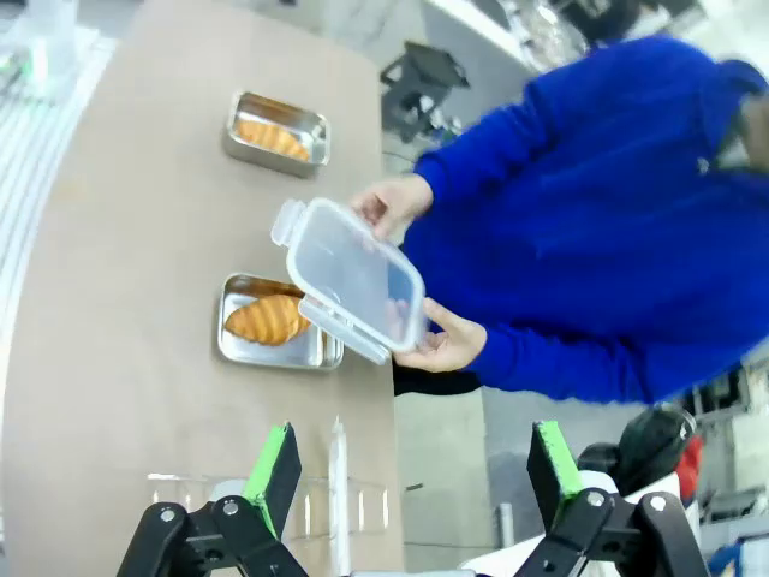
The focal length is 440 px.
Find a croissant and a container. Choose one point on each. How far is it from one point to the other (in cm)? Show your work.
Croissant: at (270, 321), depth ≈ 60.6 cm
Container: at (310, 129), depth ≈ 81.1 cm
Gap across the image ≈ 36.7 cm
Depth gap = 81.1 - 60.6 = 20.5 cm
Total distance = sqrt(gap across the image^2 + depth gap^2) = sqrt(36.7^2 + 20.5^2) = 42.0 cm
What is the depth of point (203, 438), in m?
0.533
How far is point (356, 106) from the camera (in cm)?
92.1
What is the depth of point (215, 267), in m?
0.625
